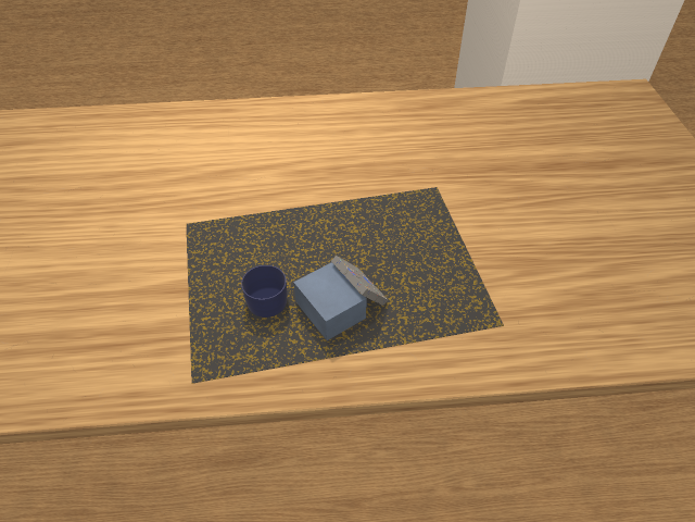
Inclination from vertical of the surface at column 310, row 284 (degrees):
90
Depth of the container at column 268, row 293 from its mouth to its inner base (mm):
45
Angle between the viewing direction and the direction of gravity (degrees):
42
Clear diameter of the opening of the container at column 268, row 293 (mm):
63
